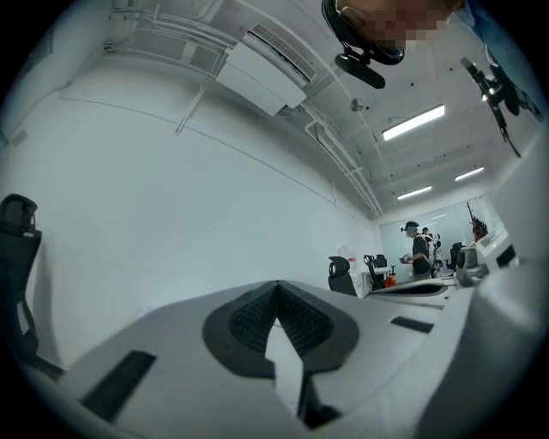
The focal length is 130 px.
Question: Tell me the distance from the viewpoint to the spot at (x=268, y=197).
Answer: Roughly 128.2 cm from the viewpoint.

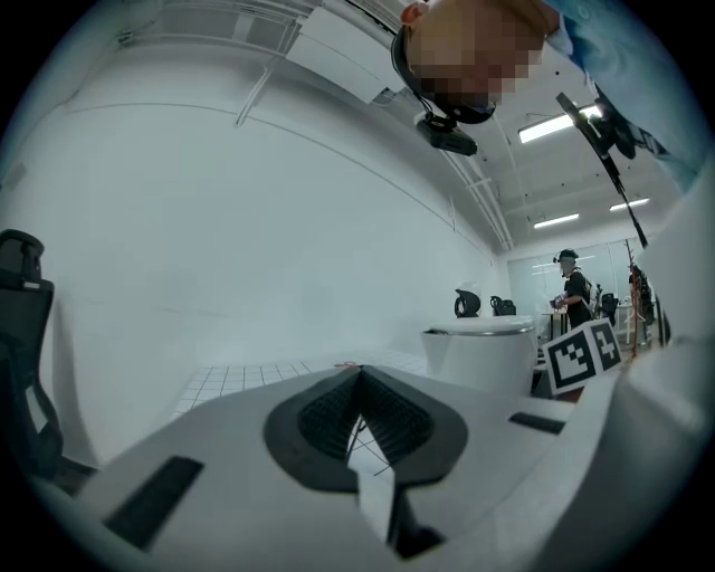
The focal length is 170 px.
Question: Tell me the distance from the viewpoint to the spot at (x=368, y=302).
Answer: Roughly 105.2 cm from the viewpoint.

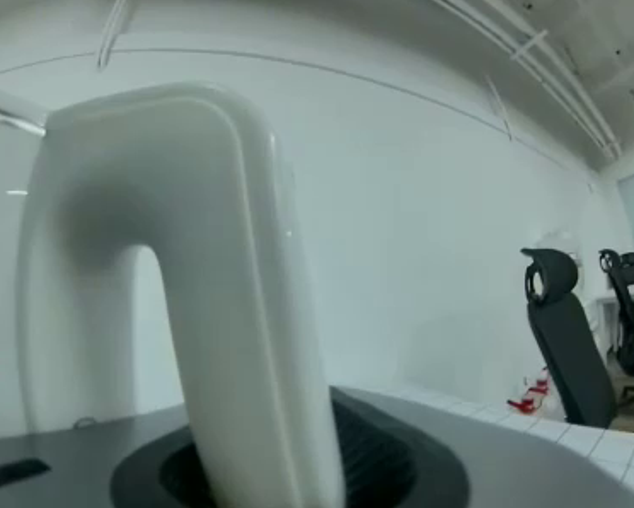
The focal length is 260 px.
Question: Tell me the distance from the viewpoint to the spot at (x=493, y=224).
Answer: Roughly 126.8 cm from the viewpoint.

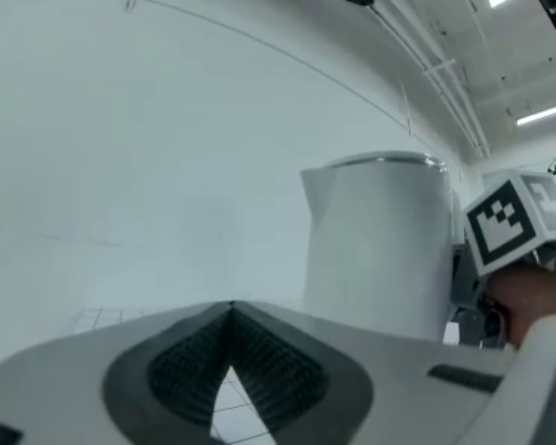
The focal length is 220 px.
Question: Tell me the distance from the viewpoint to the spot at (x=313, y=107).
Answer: Roughly 122.5 cm from the viewpoint.

